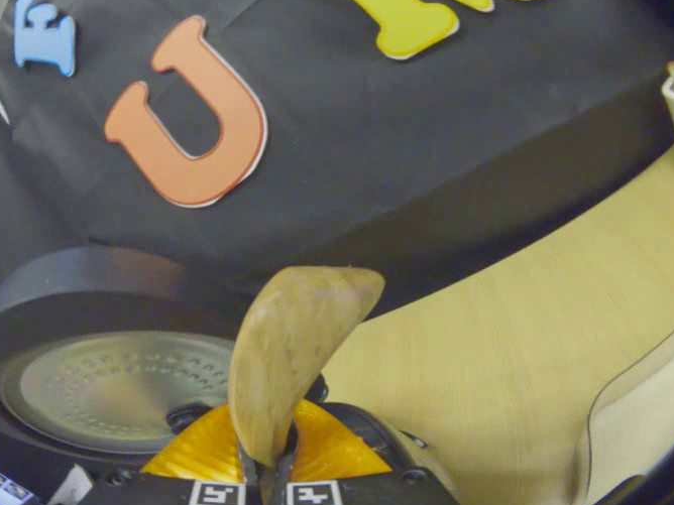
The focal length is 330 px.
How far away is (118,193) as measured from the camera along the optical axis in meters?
0.610

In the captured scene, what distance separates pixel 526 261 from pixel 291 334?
1.653 feet

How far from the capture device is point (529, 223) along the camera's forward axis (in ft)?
1.607

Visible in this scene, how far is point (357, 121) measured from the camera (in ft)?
1.432

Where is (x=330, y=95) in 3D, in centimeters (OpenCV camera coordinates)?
(0.3, -24.9, 41.9)

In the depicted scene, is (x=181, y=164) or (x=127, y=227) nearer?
(x=181, y=164)

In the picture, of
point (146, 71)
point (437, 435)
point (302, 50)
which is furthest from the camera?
point (146, 71)

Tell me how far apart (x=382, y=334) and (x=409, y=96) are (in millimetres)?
423

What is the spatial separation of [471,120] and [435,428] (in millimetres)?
443

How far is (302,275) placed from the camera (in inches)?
3.64

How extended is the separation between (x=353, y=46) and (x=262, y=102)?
0.168 meters

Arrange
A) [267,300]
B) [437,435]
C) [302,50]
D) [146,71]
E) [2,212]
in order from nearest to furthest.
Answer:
[267,300]
[437,435]
[302,50]
[146,71]
[2,212]

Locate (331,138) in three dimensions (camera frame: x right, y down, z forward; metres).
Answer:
(-0.001, -0.189, 0.461)

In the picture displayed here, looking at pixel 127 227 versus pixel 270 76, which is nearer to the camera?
pixel 270 76

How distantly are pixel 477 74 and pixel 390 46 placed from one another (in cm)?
11.8

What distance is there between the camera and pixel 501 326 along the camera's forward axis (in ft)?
1.355

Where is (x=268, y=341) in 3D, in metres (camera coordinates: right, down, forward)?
(-0.018, 0.027, 0.085)

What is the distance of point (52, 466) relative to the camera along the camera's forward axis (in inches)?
19.03

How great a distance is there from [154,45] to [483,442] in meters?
0.797

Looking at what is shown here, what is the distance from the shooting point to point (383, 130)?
436mm

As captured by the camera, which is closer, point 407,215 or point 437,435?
point 437,435

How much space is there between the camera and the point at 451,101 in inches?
15.16

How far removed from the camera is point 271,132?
47.3cm
